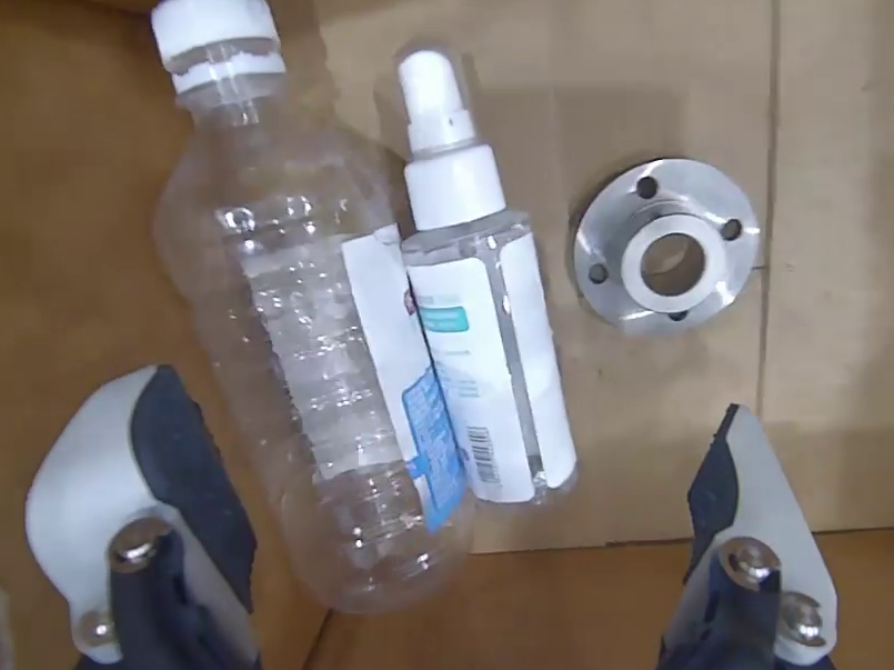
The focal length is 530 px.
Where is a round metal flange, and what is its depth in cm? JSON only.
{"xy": [666, 243], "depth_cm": 18.4}
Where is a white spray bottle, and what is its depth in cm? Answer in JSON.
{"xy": [469, 259], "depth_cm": 15.7}
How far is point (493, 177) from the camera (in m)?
0.160
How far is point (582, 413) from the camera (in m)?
0.215
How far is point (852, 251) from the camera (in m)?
0.184
